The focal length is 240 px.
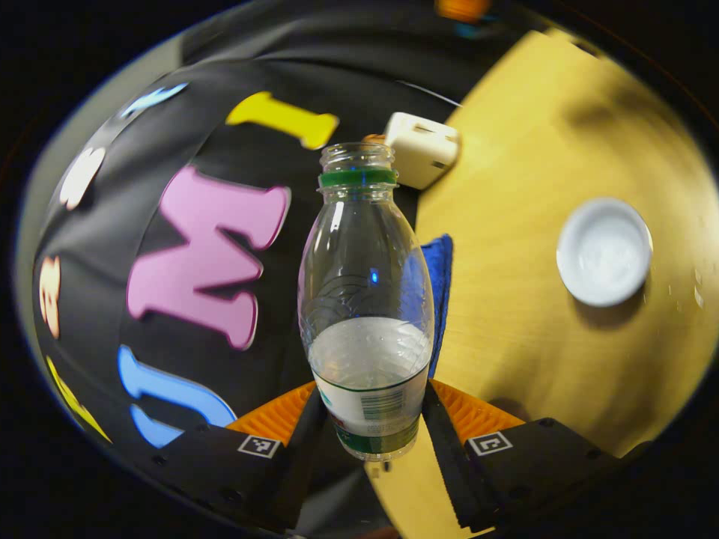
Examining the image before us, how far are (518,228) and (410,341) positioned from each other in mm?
247

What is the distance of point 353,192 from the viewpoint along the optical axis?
8.8 cm

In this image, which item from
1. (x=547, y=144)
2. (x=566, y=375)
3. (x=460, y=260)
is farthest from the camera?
(x=460, y=260)

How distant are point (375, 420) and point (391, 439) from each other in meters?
0.03

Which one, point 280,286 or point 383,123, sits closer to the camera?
point 280,286

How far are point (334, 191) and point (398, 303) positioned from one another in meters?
0.06

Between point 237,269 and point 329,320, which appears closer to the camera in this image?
point 329,320

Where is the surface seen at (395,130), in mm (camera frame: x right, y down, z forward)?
(68, -327, 421)

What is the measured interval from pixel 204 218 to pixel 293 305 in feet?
0.89

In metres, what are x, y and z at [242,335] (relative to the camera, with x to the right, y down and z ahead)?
(-0.216, 0.133, 0.391)

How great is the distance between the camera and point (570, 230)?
0.12 metres

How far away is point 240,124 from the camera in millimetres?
455

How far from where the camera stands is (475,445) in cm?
5.7

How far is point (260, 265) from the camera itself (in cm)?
42.8

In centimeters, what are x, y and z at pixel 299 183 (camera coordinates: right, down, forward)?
(-13.2, -21.1, 48.7)

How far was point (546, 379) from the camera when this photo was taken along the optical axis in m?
0.13

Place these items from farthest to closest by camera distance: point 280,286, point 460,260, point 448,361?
point 280,286 → point 460,260 → point 448,361

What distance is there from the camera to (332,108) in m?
0.54

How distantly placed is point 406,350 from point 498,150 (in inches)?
16.35

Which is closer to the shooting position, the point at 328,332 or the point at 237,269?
the point at 328,332

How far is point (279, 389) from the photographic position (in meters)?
0.40

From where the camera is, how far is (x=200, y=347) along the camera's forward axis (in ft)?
1.18

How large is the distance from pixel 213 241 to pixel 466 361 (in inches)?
18.77
